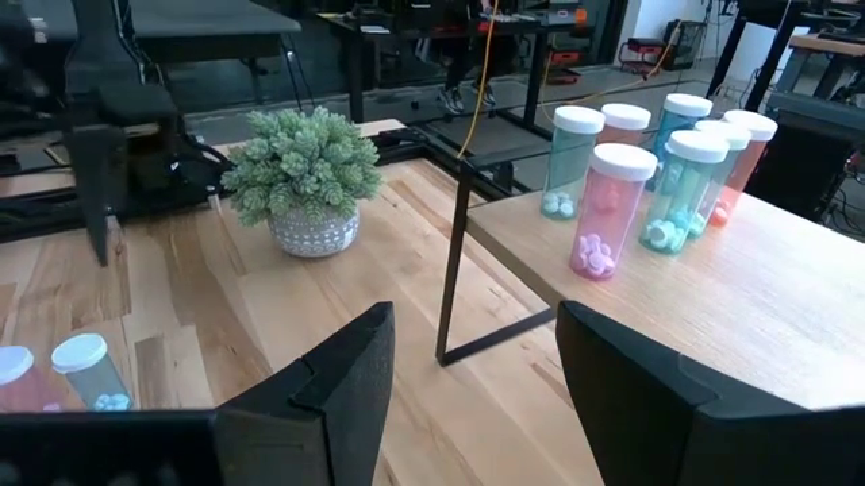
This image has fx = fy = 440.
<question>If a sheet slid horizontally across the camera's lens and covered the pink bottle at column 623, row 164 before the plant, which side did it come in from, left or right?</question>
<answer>right</answer>
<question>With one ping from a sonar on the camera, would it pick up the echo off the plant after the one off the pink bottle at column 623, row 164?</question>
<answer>yes</answer>
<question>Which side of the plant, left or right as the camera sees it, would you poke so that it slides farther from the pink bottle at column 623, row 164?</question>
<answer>right</answer>
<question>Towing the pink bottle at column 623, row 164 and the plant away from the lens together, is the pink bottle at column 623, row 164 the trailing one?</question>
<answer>yes</answer>
